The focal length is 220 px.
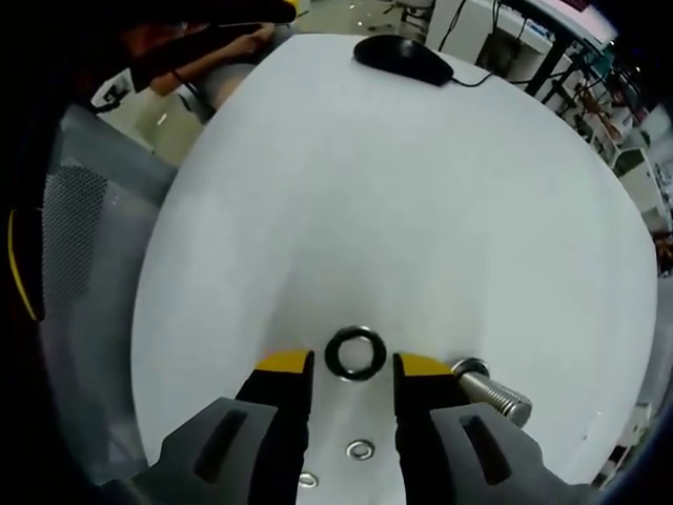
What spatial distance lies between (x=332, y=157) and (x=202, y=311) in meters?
0.14

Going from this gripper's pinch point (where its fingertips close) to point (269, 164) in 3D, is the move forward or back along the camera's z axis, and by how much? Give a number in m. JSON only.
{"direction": "forward", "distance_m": 0.023}

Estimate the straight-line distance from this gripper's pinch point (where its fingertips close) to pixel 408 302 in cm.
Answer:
4.9

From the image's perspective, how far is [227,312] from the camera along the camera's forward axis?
129 mm

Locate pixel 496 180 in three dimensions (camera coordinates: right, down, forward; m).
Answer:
(0.124, -0.063, 0.144)

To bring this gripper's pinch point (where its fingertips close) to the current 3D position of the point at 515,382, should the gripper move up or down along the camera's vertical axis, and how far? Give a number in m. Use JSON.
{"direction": "down", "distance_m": 0.034}

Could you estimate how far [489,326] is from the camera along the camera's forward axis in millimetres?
123

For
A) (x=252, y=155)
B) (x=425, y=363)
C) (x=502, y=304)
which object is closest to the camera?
(x=425, y=363)

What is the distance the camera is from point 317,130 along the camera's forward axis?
0.505ft

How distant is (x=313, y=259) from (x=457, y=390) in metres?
0.10

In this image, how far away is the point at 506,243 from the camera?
0.13 metres

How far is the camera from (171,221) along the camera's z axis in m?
0.14

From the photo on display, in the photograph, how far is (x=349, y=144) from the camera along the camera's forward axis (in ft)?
0.49

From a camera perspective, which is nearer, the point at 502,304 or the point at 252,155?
the point at 502,304

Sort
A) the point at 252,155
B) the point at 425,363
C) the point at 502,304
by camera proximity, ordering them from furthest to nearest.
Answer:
the point at 252,155 > the point at 502,304 > the point at 425,363

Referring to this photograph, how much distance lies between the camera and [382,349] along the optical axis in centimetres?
12.3

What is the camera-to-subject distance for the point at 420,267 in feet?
0.43

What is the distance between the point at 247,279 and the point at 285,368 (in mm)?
69

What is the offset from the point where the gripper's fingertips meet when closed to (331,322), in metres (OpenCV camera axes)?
(-0.012, -0.024, 0.001)

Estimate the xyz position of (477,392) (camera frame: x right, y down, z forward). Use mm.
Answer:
(66, 67, 81)

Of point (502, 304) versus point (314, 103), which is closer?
point (502, 304)

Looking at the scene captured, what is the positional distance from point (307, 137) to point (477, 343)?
19.2 centimetres

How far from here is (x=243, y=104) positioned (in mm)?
166

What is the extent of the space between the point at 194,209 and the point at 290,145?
91 millimetres

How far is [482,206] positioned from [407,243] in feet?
0.23

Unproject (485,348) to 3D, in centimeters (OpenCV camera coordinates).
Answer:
(9.5, 6.2, 12.0)

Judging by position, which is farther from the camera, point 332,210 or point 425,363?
point 332,210
